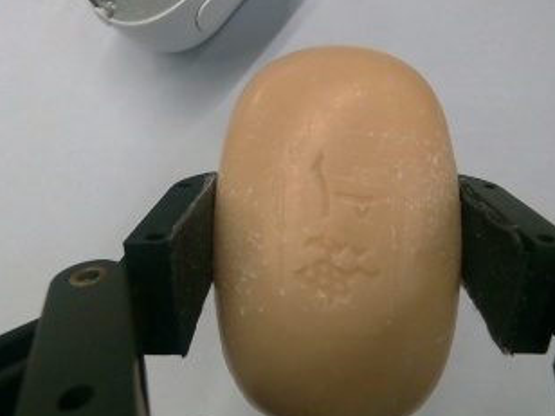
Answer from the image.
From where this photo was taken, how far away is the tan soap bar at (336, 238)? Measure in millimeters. 82mm.
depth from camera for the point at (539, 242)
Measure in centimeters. 6.8cm.
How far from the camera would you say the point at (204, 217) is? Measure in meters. 0.093m.
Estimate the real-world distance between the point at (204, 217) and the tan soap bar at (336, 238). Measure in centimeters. 3.2cm.
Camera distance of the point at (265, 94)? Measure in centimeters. 9.5cm.
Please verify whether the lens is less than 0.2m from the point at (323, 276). Yep.
